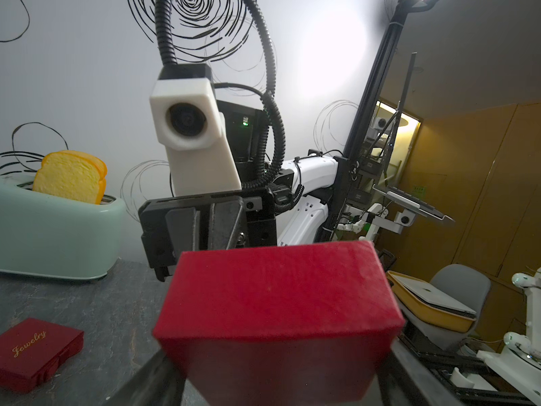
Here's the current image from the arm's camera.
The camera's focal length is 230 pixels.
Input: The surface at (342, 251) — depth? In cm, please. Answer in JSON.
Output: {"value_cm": 7.7}
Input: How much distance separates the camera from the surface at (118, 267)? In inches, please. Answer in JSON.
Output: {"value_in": 23.2}
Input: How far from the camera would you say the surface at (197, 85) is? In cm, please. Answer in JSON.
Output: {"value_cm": 13.0}
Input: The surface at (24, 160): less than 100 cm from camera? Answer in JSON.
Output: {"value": true}
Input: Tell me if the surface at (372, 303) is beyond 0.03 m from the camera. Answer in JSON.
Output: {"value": true}
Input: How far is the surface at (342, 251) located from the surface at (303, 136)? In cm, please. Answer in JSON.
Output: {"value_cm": 66.9}
